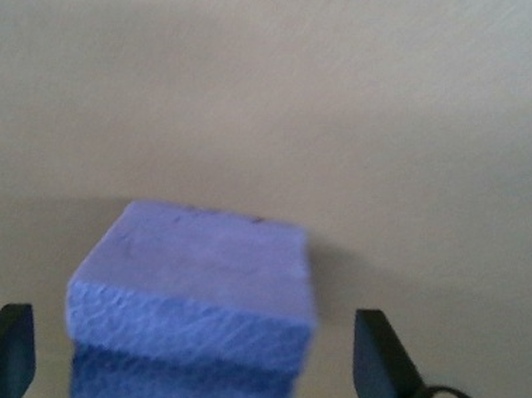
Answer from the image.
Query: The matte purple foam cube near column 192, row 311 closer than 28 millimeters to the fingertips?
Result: no
